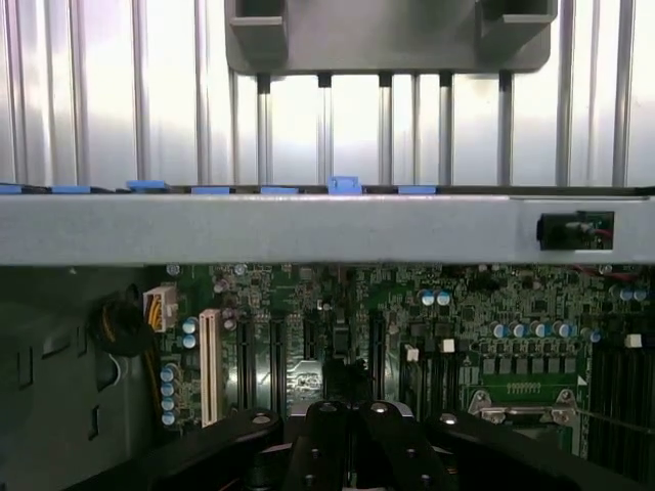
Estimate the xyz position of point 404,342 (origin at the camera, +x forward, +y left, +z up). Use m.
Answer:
(0.252, -0.049, -0.058)

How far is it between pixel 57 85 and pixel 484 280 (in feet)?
0.992

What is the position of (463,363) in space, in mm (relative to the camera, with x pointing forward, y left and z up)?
(254, -86, -72)

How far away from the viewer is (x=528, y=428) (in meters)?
0.255

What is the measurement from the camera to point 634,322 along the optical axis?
250 mm

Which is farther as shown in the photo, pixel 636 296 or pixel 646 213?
pixel 636 296

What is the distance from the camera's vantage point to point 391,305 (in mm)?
251

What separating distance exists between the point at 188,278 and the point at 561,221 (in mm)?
207

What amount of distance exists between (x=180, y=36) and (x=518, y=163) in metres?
0.238

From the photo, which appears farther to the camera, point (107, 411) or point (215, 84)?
point (215, 84)

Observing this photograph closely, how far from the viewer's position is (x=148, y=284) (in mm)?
245

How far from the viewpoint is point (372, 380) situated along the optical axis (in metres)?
0.251

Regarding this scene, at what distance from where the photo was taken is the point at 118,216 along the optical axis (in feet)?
0.316

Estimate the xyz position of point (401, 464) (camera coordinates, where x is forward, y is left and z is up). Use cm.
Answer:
(8.0, -1.5, -4.3)

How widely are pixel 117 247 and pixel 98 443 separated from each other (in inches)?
5.96

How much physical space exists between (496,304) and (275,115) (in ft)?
0.613

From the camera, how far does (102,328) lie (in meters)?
0.186

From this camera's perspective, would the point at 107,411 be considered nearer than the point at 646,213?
No

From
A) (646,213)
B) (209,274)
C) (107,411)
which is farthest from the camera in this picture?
(209,274)

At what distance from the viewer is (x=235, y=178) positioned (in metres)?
0.266

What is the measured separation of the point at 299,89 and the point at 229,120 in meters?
0.050

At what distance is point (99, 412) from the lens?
0.648ft

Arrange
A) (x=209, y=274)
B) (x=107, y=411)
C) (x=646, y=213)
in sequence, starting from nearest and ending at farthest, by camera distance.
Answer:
(x=646, y=213), (x=107, y=411), (x=209, y=274)
